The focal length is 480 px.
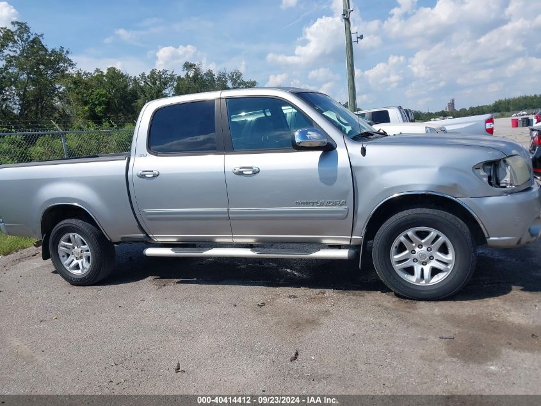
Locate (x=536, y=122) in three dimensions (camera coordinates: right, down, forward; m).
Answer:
(6.95, -2.11, 12.66)

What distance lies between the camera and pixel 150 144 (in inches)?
206

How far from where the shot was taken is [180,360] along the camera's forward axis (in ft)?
12.1

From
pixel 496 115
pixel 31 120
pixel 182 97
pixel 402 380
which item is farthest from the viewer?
pixel 496 115

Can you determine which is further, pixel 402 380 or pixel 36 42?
pixel 36 42

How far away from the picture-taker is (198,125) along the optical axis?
5078 mm

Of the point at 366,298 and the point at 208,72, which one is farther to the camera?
the point at 208,72

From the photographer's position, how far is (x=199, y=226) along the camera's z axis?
5.07 metres

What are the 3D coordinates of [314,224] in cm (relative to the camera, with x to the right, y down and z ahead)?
(42, 21, 463)

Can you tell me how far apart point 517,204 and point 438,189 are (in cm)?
63

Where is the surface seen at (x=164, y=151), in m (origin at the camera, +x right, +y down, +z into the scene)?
(-1.13, -0.55, 5.16)

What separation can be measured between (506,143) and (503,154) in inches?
11.2

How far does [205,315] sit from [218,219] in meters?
0.98

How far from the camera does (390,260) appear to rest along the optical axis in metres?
4.37

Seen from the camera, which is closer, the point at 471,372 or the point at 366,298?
the point at 471,372

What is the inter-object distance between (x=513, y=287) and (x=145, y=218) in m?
3.75

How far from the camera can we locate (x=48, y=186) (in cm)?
554

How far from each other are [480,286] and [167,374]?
118 inches

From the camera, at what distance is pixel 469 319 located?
392 cm

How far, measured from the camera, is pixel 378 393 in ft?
9.93

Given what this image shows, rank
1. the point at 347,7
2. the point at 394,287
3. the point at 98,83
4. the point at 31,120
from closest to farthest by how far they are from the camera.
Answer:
the point at 394,287 → the point at 347,7 → the point at 31,120 → the point at 98,83

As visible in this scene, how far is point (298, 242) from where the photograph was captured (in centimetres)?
484

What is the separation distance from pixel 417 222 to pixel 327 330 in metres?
1.23
